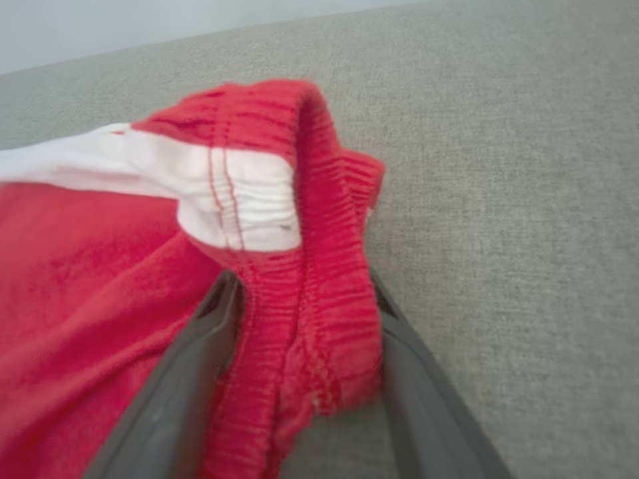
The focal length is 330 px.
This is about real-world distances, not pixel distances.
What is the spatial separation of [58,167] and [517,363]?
15.5 centimetres

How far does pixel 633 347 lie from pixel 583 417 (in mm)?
21

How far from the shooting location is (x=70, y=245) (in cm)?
10.7

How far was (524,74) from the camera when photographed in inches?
5.30

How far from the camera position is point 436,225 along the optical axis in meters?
0.093

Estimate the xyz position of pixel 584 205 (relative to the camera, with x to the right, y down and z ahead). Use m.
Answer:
(0.075, -0.010, 0.093)

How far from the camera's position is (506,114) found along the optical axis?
0.119 m

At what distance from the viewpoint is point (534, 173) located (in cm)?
10.1

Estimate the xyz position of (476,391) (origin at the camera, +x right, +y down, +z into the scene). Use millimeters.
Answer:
(33, 32, 70)

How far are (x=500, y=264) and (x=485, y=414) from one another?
0.036 m

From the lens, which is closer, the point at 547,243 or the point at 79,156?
the point at 547,243

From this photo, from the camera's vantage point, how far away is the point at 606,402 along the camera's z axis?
67mm

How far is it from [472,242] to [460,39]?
12.3 centimetres

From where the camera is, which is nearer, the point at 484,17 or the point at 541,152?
the point at 541,152

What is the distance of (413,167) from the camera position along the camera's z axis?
0.349ft

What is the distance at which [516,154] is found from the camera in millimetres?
107

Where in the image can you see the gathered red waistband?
[315,313]

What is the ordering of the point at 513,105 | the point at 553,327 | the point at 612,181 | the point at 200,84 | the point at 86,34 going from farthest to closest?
the point at 86,34
the point at 200,84
the point at 513,105
the point at 612,181
the point at 553,327
